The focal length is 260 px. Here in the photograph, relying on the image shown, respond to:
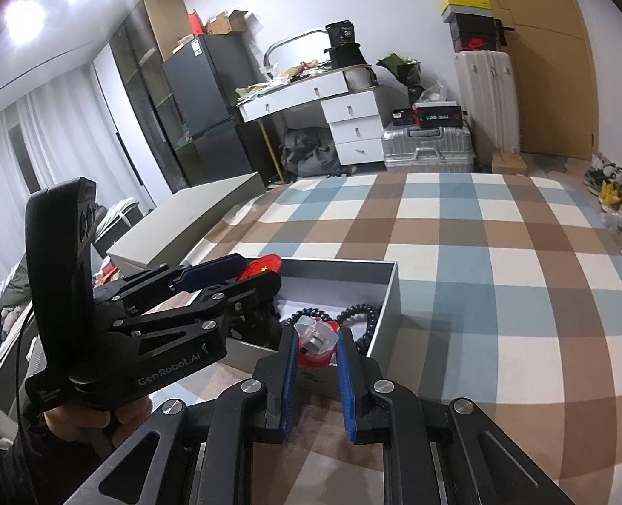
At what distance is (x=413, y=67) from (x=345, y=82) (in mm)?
465

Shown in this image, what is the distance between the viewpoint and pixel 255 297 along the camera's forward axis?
15.8cm

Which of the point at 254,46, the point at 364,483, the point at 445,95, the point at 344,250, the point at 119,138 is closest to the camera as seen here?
the point at 364,483

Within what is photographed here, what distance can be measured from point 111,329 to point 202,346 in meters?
0.059

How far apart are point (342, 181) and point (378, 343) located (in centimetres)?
43.2

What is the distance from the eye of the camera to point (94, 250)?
96.6 centimetres

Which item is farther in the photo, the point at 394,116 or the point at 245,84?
the point at 245,84

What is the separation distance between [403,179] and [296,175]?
1.607 metres

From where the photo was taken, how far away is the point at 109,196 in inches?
96.14

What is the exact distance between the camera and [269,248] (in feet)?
1.319

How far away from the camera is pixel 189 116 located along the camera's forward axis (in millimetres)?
1789

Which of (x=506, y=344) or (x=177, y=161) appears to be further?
(x=177, y=161)

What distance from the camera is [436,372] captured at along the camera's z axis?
0.567ft

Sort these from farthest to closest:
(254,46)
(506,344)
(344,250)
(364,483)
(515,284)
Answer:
(254,46) → (344,250) → (515,284) → (506,344) → (364,483)

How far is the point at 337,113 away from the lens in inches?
57.18

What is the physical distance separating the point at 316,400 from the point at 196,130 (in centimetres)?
224.5

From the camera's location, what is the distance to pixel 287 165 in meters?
1.946

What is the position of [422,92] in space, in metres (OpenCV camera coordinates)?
(0.707, -1.055, 1.364)

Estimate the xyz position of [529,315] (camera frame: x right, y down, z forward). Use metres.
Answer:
(0.201, 0.055, 0.173)

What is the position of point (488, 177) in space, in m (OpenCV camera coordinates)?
(0.326, -0.144, 0.390)

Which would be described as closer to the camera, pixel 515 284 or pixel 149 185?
pixel 515 284

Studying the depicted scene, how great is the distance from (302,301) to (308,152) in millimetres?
1805

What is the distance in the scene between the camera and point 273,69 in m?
1.498
